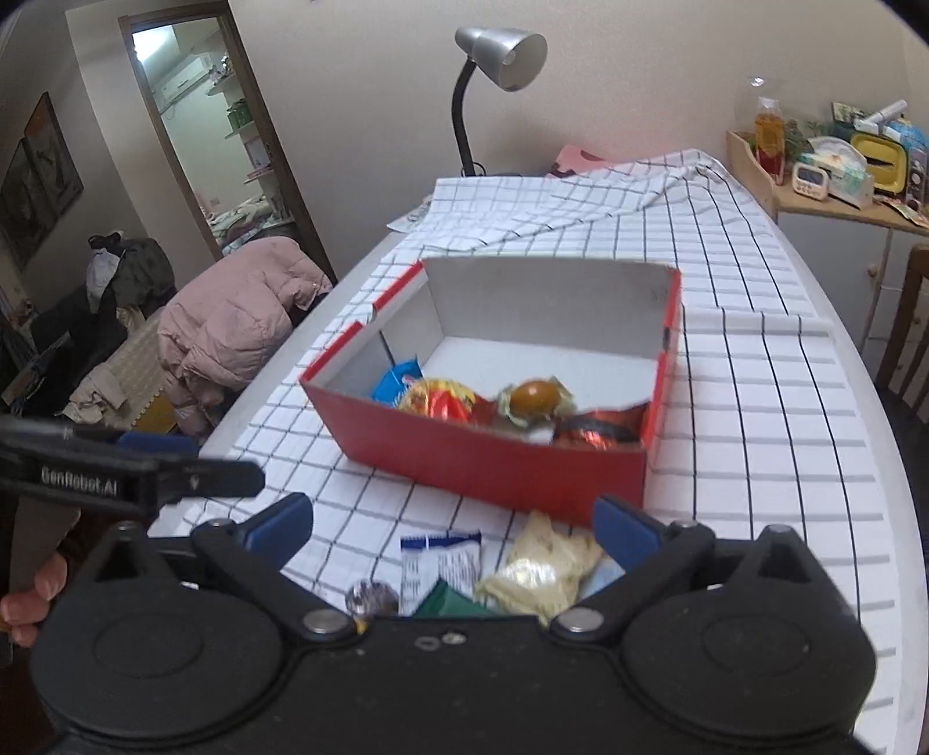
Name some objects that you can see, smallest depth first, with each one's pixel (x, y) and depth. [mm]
- beige snack packet: [543, 571], 257 mm
- green snack packet: [443, 600], 265 mm
- purple wrapped candy: [367, 599], 275 mm
- brown wrapped snack: [599, 429], 293 mm
- white and blue packet: [454, 558], 298 mm
- brown wrapped snack: [526, 404], 382 mm
- red cardboard box: [607, 330], 419 mm
- blue snack packet: [391, 388], 419 mm
- silver desk lamp: [511, 58], 607 mm
- pink puffer jacket: [217, 333], 1012 mm

